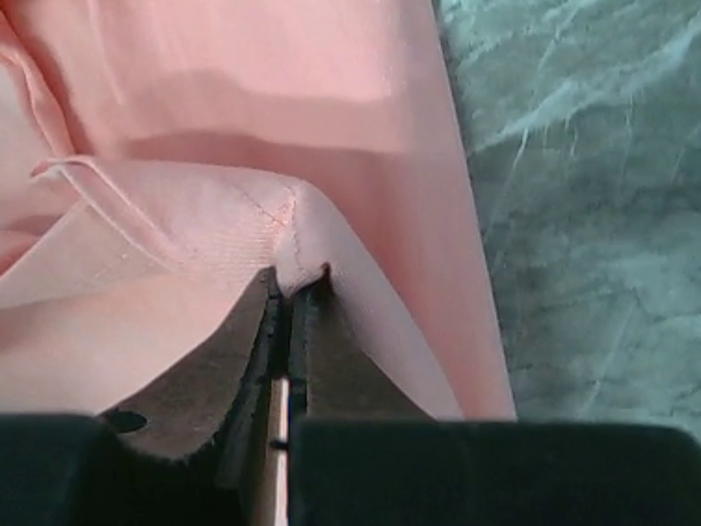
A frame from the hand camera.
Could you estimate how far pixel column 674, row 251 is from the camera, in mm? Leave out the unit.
166

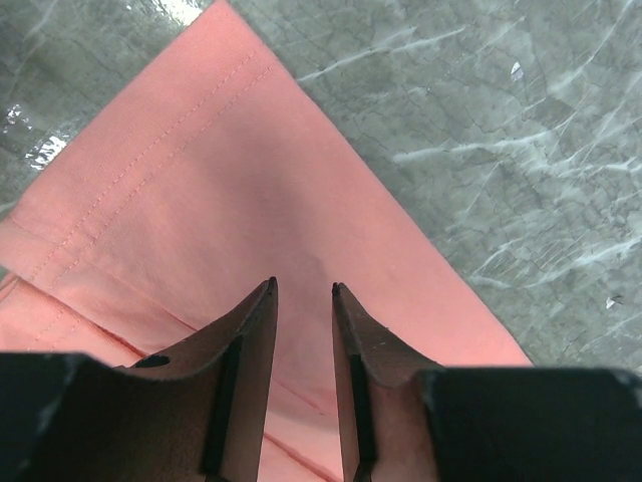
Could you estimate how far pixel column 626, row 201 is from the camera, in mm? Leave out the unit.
223

